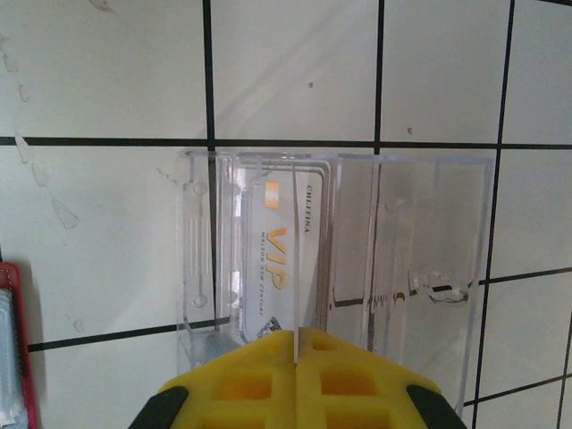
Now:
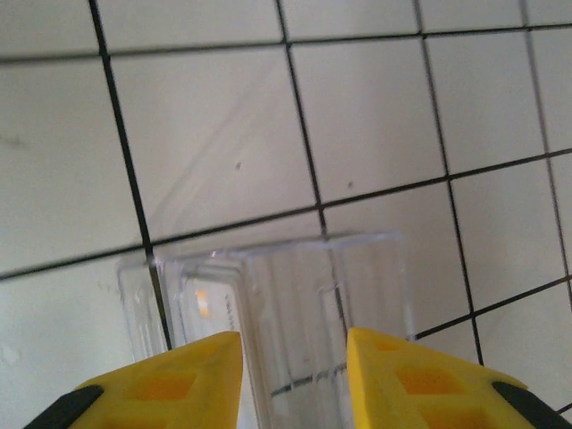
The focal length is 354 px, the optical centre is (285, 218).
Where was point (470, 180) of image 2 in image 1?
[516, 153]
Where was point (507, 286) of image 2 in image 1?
[523, 263]
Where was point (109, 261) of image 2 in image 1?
[172, 149]
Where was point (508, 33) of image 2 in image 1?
out of view
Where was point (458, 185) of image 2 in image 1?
[505, 156]
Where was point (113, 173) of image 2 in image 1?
[190, 62]
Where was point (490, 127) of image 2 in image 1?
[550, 106]
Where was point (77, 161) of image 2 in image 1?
[158, 40]
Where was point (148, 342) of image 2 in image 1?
[195, 236]
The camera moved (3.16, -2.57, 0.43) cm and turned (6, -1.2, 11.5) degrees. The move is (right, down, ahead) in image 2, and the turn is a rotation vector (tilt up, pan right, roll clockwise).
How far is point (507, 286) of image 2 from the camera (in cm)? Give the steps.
In image 1: (523, 263)
Lens distortion: small
Without the rotation = (523, 263) rotated by (-6, 1.2, -11.5) degrees = (545, 251)
Parallax in x = 545 - 507 = 38 px
Pixels from centre = 545 - 285 = 260 px
Depth = (focal length * move right - pixels from centre * move ahead) / parallax = (354 * 3.16 - 260 * 0.43) / 38 = (1118.64 - 111.8) / 38 = 1006.84 / 38 = 26.5 cm
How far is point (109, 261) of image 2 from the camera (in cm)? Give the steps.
In image 1: (172, 149)
Lens distortion: small
Without the rotation = (172, 149) rotated by (-6, 1.2, -11.5) degrees = (174, 210)
Parallax in x = 174 - 109 = 65 px
Pixels from centre = 174 - 285 = -111 px
Depth = (focal length * move right - pixels from centre * move ahead) / parallax = (354 * 3.16 - (-111) * 0.43) / 65 = (1118.64 - (-47.73)) / 65 = 1166.37 / 65 = 17.9 cm
